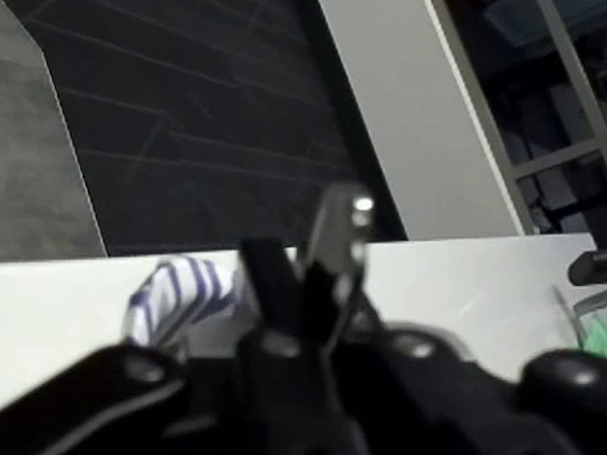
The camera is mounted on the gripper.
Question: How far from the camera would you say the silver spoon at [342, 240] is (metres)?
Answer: approx. 0.16 metres

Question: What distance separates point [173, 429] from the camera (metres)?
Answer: approx. 0.12 metres

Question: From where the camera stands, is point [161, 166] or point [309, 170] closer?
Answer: point [161, 166]

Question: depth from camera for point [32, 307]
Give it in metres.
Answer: approx. 0.22 metres

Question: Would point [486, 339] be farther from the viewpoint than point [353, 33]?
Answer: no

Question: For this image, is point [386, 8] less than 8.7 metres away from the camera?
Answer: yes

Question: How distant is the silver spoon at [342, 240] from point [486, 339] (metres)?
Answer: approx. 0.51 metres

